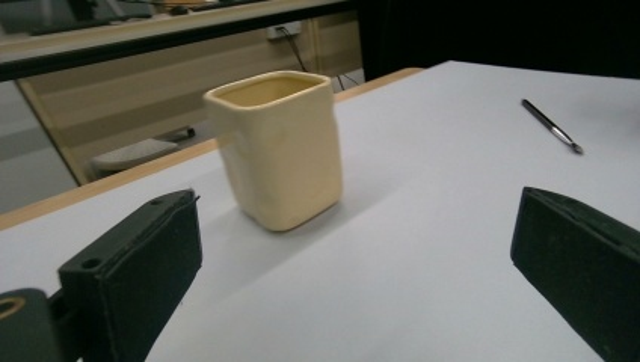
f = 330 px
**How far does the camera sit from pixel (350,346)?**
Around 7.1 in.

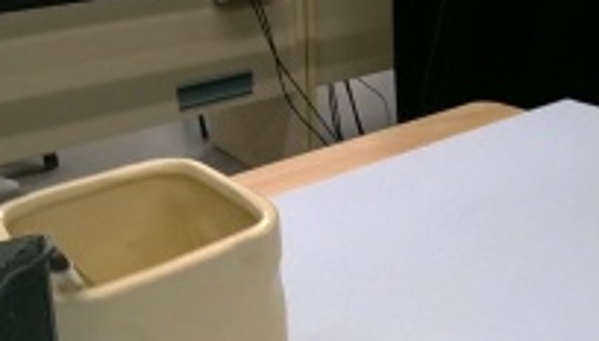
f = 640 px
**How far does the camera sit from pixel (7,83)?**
Around 51.2 in.

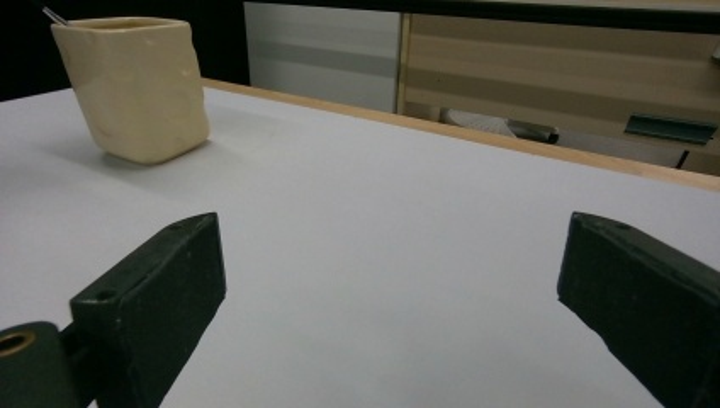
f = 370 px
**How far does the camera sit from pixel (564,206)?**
Around 11.1 in.

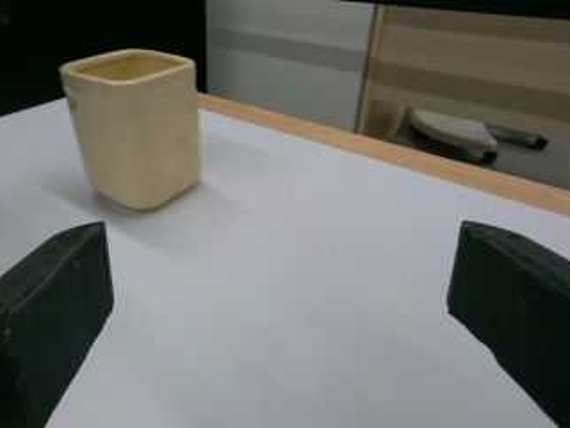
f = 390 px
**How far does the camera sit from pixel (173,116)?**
Around 11.2 in.

